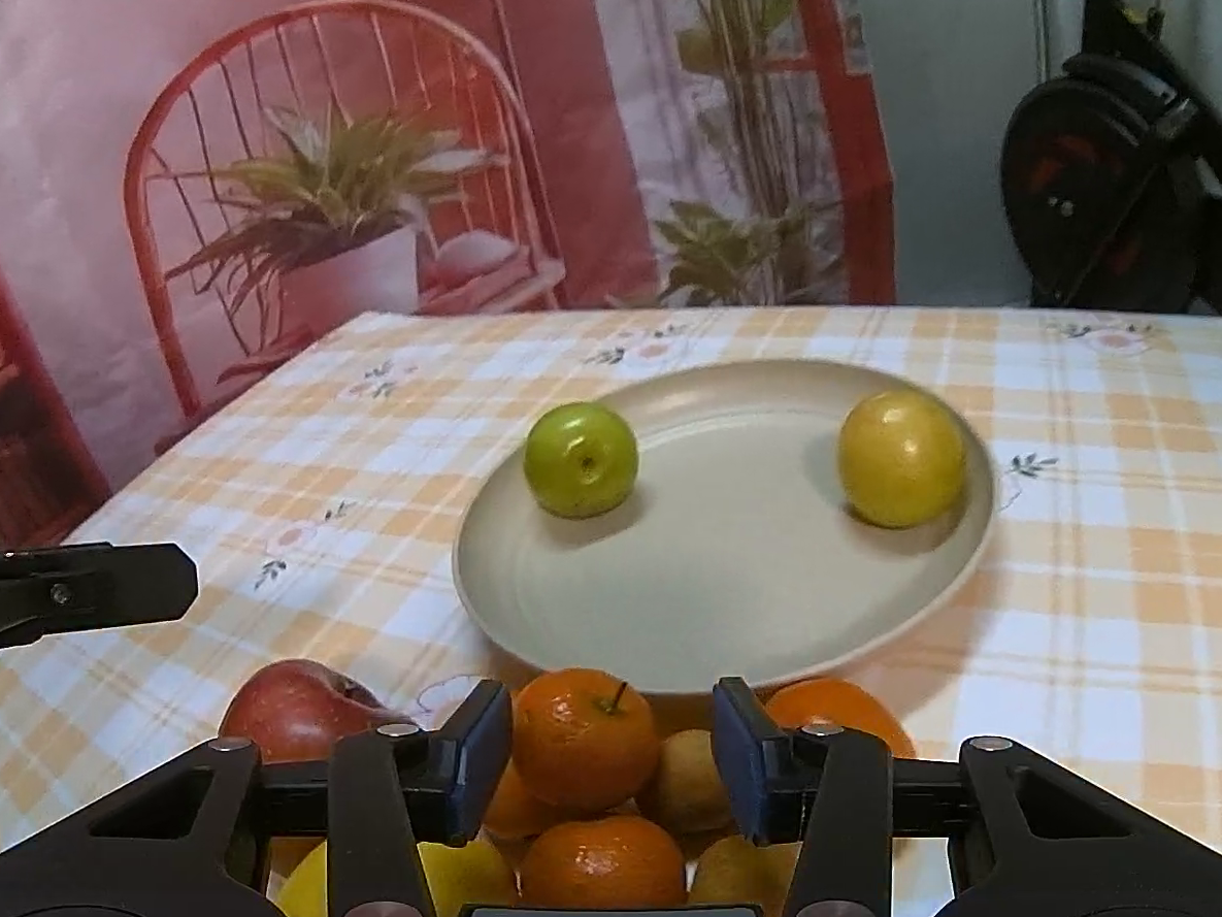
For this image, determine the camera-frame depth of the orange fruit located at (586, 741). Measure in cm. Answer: The camera is 14 centimeters from the orange fruit located at (586, 741).
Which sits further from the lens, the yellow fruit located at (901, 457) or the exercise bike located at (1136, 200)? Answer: The exercise bike, it's more distant.
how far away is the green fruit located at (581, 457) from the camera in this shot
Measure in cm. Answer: The camera is 29 centimeters from the green fruit located at (581, 457).
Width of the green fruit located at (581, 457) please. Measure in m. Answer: About 0.04 meters across.
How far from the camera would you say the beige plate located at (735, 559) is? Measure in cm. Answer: I'd say 27 centimeters.
